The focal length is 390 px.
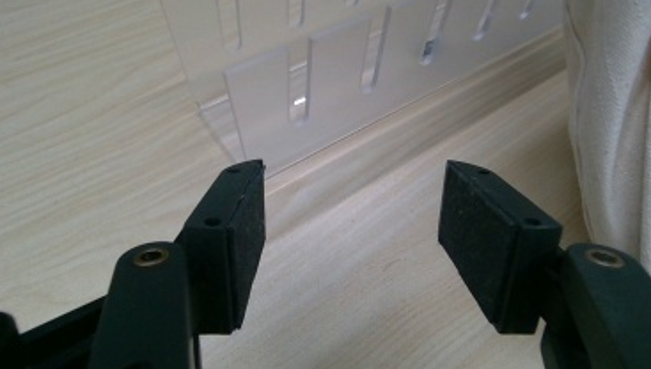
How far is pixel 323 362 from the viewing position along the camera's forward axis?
14.2 centimetres

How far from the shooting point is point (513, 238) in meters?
0.076

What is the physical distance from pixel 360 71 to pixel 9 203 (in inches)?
6.90

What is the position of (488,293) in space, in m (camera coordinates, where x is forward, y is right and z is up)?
(0.085, 0.037, -0.024)

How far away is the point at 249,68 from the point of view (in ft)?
0.445

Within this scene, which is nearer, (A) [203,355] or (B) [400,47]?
(A) [203,355]

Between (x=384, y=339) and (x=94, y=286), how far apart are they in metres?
0.120

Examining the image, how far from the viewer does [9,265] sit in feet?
0.537

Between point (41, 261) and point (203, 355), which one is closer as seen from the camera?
point (203, 355)

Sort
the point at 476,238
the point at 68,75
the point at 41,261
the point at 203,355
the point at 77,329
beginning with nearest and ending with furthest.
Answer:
the point at 77,329 → the point at 476,238 → the point at 203,355 → the point at 41,261 → the point at 68,75

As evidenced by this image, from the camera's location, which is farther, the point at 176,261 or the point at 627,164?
the point at 627,164

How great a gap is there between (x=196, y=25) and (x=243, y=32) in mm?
26

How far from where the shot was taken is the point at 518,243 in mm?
76

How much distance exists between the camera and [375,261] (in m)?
0.166

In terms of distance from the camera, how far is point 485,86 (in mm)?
231

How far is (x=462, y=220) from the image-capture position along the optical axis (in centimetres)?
9.9

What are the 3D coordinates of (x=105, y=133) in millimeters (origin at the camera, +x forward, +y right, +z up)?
(207, -118, 27)

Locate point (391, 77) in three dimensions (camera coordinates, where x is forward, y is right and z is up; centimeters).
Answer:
(18.8, 3.2, 5.2)

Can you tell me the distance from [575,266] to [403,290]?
96 millimetres

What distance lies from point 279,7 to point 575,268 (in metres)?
0.184

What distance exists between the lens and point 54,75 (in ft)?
0.769

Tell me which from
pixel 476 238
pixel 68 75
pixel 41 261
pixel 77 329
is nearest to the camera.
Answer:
pixel 77 329

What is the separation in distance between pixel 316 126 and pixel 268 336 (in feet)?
0.307
